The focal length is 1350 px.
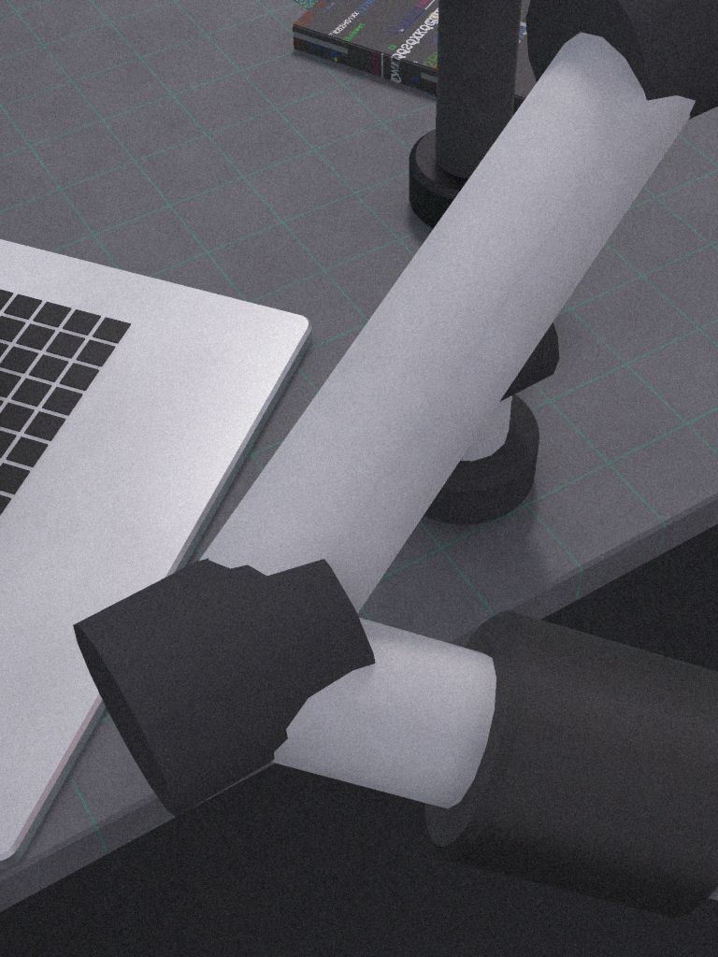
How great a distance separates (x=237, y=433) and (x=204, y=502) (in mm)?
48

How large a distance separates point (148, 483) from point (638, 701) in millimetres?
381

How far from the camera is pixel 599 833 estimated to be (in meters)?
0.350

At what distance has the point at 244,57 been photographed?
94.2 cm

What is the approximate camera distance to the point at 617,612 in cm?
166.8

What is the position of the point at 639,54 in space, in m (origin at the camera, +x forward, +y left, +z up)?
(0.383, -0.080, 0.121)

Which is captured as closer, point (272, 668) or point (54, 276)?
point (272, 668)

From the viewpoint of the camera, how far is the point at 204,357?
74.2 cm

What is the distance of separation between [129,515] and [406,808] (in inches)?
36.33

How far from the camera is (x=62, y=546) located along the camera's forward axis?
0.663 metres

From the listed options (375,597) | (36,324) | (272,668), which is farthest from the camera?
(36,324)

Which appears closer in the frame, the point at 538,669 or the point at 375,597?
the point at 538,669

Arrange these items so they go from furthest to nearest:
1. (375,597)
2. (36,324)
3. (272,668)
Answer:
(36,324)
(375,597)
(272,668)

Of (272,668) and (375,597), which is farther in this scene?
(375,597)

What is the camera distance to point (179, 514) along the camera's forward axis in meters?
0.674

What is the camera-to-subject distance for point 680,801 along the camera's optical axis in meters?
0.351

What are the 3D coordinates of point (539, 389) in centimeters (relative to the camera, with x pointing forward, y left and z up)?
(73.8, -9.9, 4.9)

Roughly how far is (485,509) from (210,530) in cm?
13.9

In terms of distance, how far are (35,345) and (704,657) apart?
3.602ft

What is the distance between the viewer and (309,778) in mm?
1537

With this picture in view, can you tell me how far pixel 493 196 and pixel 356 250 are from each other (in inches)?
17.22

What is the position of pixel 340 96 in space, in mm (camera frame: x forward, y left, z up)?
(911, 12, 258)

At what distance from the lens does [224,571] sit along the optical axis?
353 millimetres
